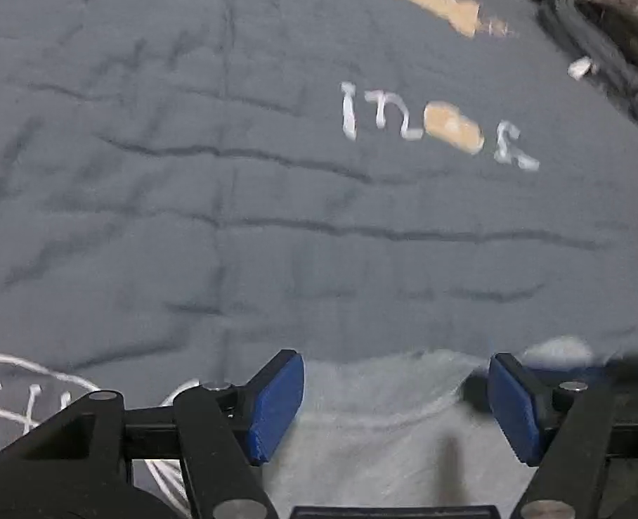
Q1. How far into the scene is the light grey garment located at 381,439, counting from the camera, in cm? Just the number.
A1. 18.4

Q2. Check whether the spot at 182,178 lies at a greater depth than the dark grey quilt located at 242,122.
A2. no

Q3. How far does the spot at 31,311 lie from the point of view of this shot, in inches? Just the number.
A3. 7.2

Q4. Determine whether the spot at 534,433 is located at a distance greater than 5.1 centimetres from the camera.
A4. yes

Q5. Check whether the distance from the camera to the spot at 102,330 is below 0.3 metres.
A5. yes

